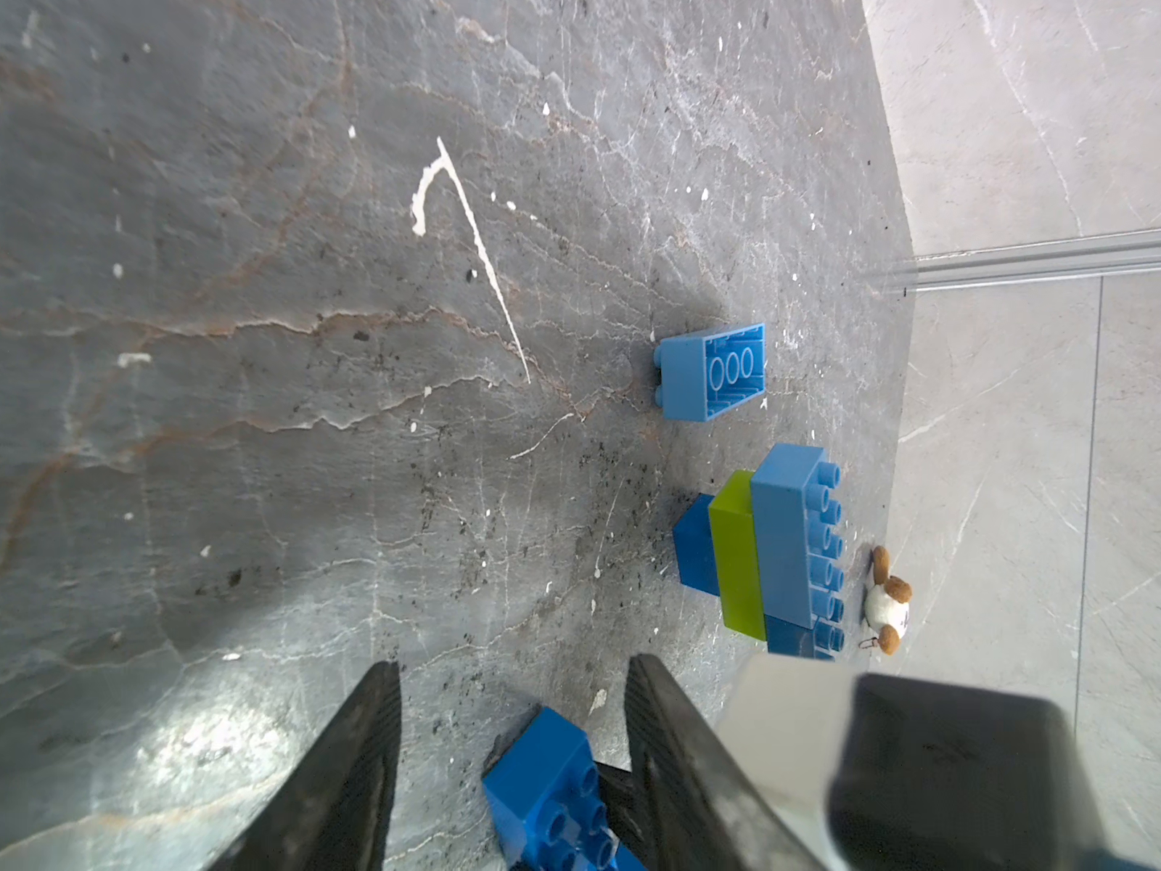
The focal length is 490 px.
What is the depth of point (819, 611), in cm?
19.7
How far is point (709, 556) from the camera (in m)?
0.224
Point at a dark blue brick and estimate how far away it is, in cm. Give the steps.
Position in the image: (546, 785)
Endpoints: (496, 831), (600, 786)
Apparent span = √((600 - 496)² + (831 - 786)²) = 113 px
Actual span ≈ 3.6 cm
Distance = focal length · actual span / apparent span = 490 · 3.6 / 113 = 15.6 cm
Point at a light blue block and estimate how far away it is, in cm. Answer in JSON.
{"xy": [778, 542], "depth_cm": 19.4}
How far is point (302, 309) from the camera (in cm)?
10.7
